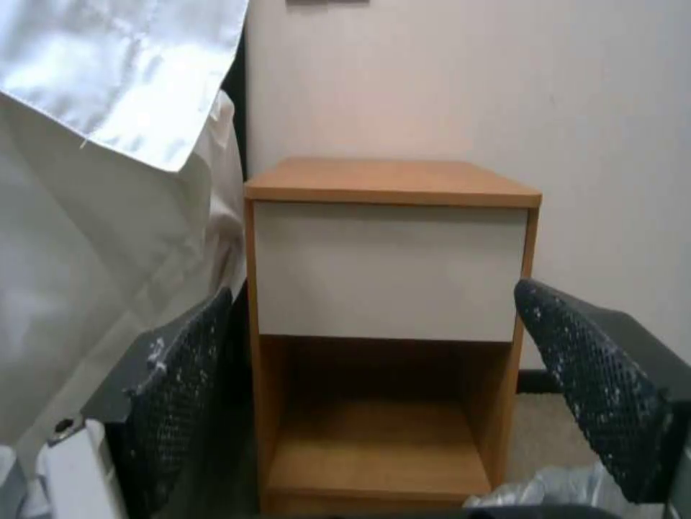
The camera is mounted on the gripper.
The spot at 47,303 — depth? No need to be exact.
That's 160 millimetres.
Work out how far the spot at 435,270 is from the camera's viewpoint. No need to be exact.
Depth: 488 millimetres.
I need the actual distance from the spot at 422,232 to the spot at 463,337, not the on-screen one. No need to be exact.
Roughly 137 millimetres in a straight line.
